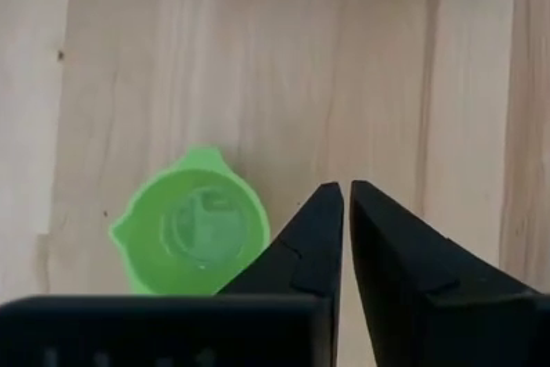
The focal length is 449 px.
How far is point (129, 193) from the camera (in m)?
0.224
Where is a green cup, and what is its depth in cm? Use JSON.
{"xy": [194, 224], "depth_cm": 22.4}
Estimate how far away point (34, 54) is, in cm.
22.5
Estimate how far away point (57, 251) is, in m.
0.222
